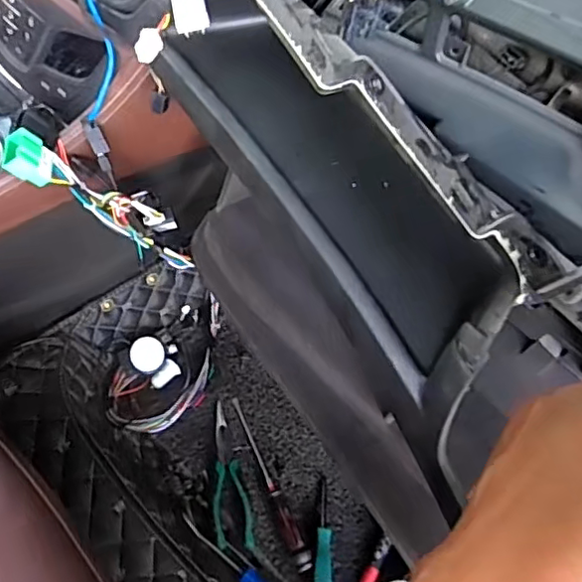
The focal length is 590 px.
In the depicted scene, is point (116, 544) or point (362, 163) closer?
point (362, 163)

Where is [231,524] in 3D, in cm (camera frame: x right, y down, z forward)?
(-7.9, 30.3, 79.7)

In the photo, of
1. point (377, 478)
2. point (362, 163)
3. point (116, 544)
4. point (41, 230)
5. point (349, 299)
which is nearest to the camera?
point (349, 299)

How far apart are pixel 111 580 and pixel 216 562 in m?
0.143

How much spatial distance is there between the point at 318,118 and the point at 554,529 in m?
0.299

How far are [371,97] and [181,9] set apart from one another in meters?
0.147

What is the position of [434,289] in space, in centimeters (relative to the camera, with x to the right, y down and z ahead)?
(9.0, -0.2, 38.5)

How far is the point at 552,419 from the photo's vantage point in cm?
22.9

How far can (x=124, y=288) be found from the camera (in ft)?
2.726

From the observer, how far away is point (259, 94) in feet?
1.372

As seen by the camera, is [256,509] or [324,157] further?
[256,509]

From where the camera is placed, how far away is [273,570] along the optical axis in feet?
2.569

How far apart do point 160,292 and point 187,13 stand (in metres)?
0.539

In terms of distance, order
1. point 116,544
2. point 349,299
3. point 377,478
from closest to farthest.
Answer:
point 349,299, point 377,478, point 116,544

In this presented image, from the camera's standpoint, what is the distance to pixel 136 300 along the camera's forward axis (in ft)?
2.785

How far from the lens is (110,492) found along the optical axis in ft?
2.284

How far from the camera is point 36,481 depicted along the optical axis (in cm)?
51.9

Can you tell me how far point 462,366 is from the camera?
318mm

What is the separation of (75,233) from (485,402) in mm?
563

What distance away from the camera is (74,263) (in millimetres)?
811

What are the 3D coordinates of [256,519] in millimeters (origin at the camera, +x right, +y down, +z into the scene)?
(-47, 299, 806)

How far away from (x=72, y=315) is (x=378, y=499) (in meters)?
0.460

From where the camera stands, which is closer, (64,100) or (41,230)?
(64,100)
